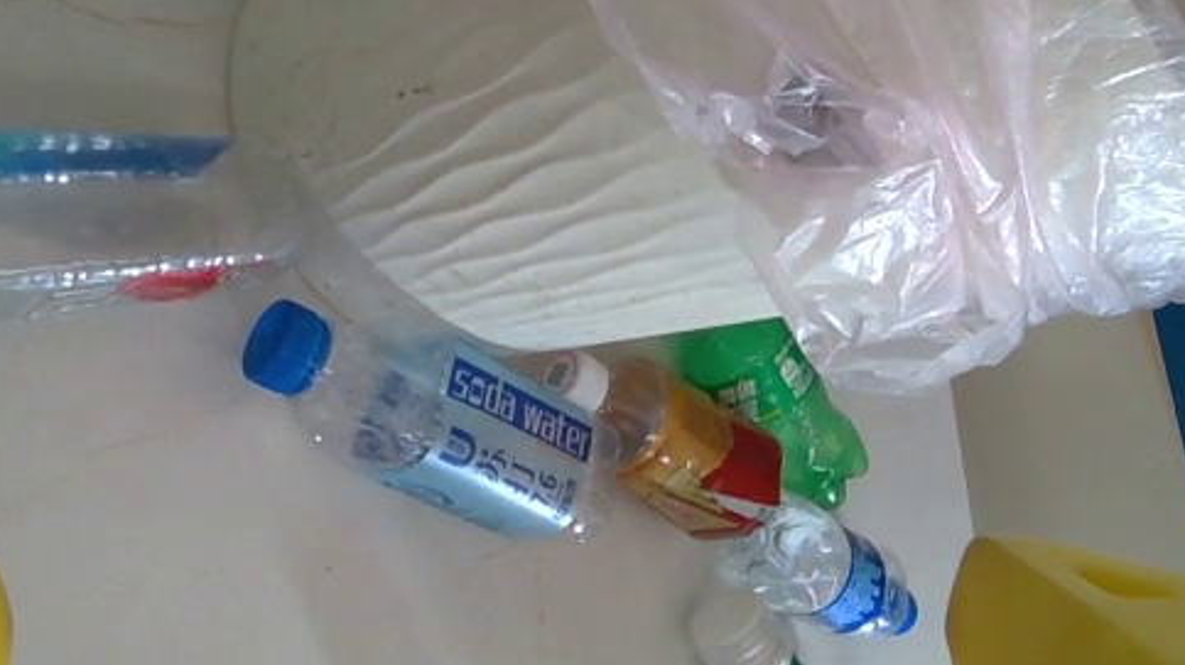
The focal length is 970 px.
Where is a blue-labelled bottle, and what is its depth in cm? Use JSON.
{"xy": [13, 222], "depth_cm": 27.8}
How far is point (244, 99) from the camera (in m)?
0.38
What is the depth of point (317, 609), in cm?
35.9
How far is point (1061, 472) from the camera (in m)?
0.72
